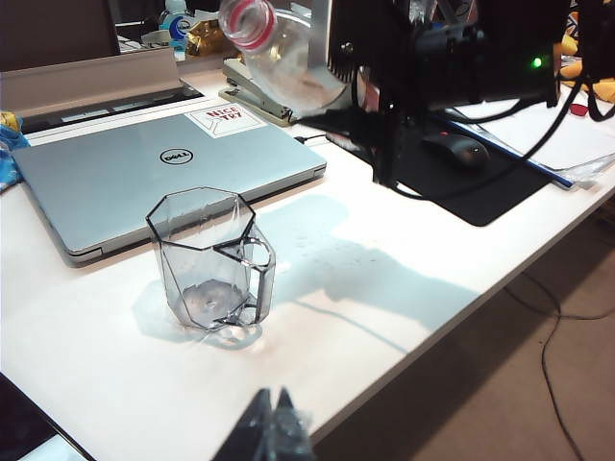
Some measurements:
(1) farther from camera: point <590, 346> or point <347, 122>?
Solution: point <590, 346>
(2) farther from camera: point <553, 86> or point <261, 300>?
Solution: point <261, 300>
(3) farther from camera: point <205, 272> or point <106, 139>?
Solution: point <106, 139>
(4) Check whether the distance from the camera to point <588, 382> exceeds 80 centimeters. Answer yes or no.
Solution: yes
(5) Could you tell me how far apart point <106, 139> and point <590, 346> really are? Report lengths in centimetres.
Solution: 143.9
